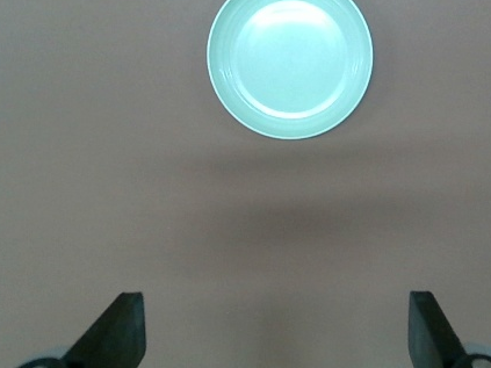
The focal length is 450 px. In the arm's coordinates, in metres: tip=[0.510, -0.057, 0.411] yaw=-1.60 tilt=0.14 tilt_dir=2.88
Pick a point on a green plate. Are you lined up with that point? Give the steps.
Green plate: at (288, 44)
Going straight down, the gripper lands at: (308, 109)
Gap right in the picture ≈ -0.022 m
Gap up in the picture ≈ 0.080 m
Picture right, in the arm's axes = (cos(yaw), sin(yaw)) = (cos(-1.60), sin(-1.60)) = (-0.029, -1.000)
Picture up, in the arm's axes = (-sin(yaw), cos(yaw)) = (1.000, -0.029)
Move = gap right × picture right + gap up × picture up = -0.022 × (-0.029, -1.000) + 0.080 × (1.000, -0.029) = (0.081, 0.020) m
Target = tip + move = (0.510, -0.057) + (0.081, 0.020) = (0.591, -0.037) m
Length of the move = √(0.081² + 0.020²) = 0.083 m
Lined up (within 0.02 m)? 0.083 ≥ 0.02, so no
